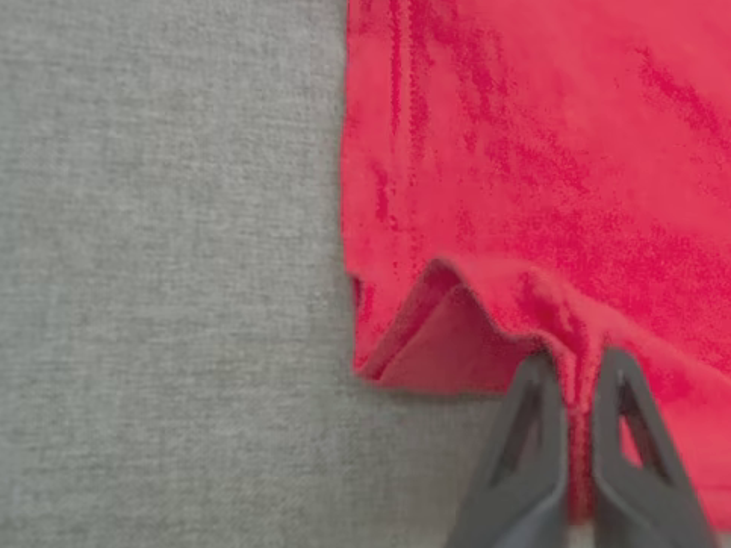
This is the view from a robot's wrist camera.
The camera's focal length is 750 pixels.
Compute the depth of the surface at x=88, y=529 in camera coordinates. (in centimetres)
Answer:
15.1
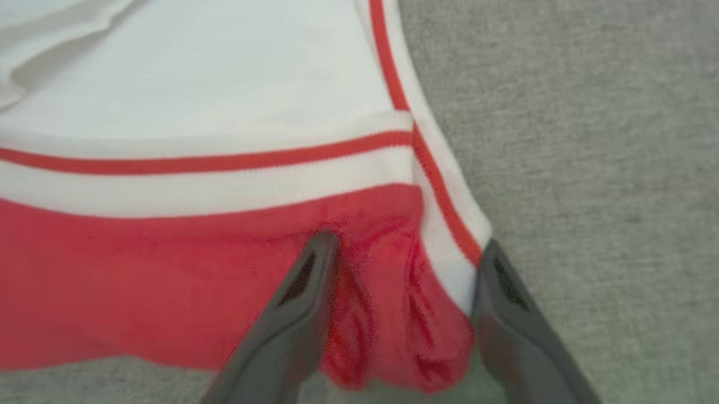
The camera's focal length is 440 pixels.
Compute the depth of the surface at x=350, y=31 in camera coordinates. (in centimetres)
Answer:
11.4
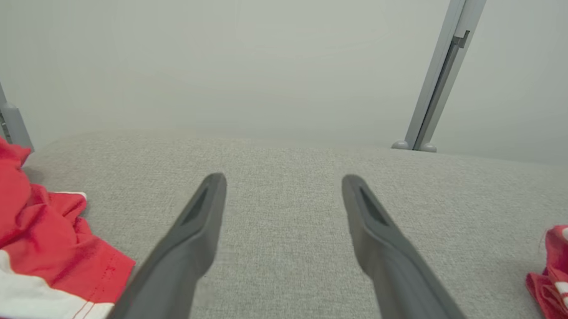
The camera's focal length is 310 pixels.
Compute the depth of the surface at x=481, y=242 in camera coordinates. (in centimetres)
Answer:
26.8
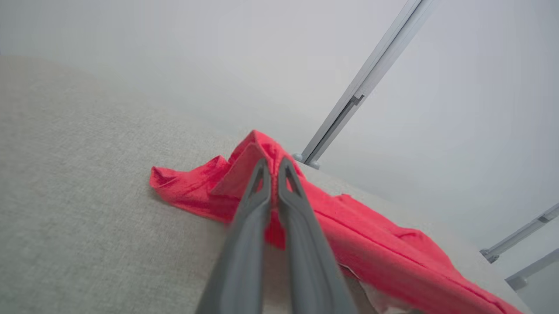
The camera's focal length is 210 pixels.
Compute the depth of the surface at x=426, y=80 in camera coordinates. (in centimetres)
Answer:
60.4
